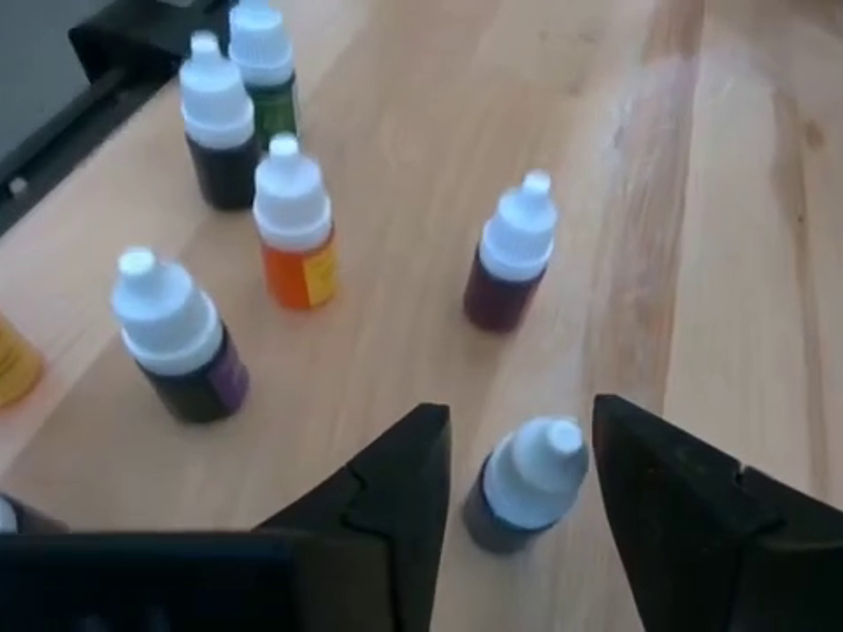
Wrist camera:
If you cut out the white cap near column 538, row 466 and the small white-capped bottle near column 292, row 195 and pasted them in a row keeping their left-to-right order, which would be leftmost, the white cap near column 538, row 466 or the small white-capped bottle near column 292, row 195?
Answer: the small white-capped bottle
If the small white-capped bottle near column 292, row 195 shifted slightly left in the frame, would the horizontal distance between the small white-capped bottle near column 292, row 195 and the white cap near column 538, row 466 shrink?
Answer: no
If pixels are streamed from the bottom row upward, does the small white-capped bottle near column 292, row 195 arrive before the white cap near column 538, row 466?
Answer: no
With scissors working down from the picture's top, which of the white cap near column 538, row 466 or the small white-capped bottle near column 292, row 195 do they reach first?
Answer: the small white-capped bottle
